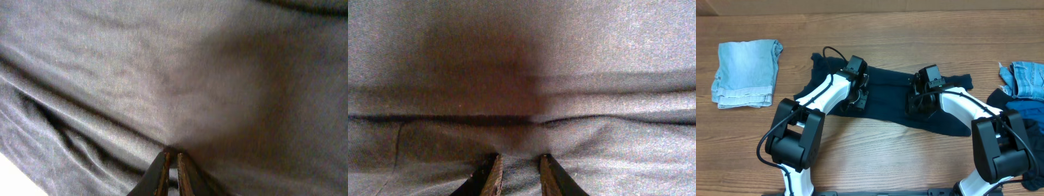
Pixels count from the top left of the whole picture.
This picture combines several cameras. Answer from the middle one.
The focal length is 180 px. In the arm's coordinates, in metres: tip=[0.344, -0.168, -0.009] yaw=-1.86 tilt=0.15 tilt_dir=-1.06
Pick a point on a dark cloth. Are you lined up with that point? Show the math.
Dark cloth: at (522, 97)
Where the gripper would land: (520, 160)
Offset right in the image ≈ 0.000 m
Offset up in the image ≈ 0.035 m
Image right, in the arm's axes = (cos(yaw), sin(yaw)) = (cos(-1.86), sin(-1.86)) = (-0.285, -0.958)
Image up, in the arm's axes = (-sin(yaw), cos(yaw)) = (0.958, -0.285)
Move = offset right · image right + offset up · image up = 0.000 · (-0.285, -0.958) + 0.035 · (0.958, -0.285) = (0.034, -0.010) m
Goal = tip + move = (0.344, -0.168) + (0.034, -0.010) = (0.378, -0.178) m
Length of the move = √(0.034² + (-0.010)²) = 0.035 m
Lined up (within 0.02 m)? 0.035 ≥ 0.02, so no
